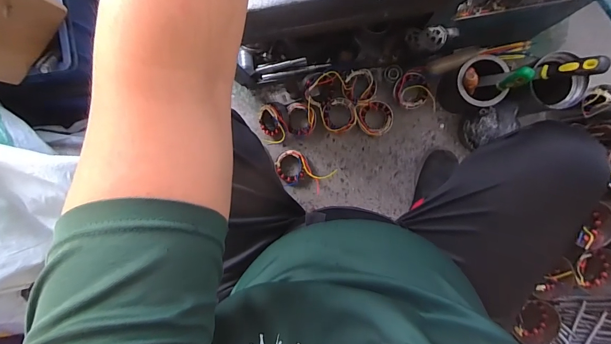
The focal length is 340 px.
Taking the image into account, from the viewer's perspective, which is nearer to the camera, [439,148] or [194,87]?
[194,87]

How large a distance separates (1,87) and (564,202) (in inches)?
39.11

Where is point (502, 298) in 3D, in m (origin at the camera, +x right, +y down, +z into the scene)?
(0.296, 0.189, 0.504)

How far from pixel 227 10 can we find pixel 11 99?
0.733 metres

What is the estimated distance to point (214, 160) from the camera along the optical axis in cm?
22.5

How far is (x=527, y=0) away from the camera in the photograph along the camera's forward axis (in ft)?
2.080

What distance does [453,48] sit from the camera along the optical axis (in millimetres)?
828

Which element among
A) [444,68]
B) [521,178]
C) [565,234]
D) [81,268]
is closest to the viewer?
[81,268]

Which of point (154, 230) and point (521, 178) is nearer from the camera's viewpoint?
point (154, 230)

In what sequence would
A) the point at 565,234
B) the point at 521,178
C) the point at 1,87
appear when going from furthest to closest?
the point at 1,87
the point at 565,234
the point at 521,178

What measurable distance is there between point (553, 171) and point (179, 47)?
434 millimetres

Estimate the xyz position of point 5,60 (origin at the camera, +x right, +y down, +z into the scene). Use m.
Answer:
(-0.565, -0.209, 0.632)

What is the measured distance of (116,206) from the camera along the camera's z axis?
19.1 cm

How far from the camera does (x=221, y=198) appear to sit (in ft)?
0.775

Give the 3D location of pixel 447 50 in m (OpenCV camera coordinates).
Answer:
(0.349, -0.299, 0.826)

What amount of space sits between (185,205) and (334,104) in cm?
71.2

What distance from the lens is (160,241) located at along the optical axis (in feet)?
0.647

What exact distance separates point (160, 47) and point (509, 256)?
0.515 m

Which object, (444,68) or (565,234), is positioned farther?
(444,68)

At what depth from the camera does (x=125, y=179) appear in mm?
192

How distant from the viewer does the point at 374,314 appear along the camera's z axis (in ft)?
1.075

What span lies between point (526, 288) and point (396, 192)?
43.5cm

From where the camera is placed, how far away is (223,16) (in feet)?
0.700
